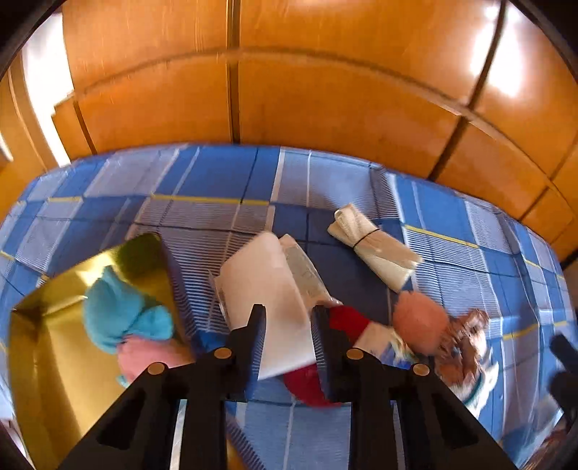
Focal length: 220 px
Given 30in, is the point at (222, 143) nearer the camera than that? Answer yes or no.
yes
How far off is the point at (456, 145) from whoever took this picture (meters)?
~0.283m
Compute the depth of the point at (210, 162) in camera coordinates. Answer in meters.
~0.294m
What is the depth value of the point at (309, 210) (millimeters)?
~256mm
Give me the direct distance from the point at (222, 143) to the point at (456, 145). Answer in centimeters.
~43.0cm
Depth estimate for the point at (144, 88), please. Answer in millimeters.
~244mm
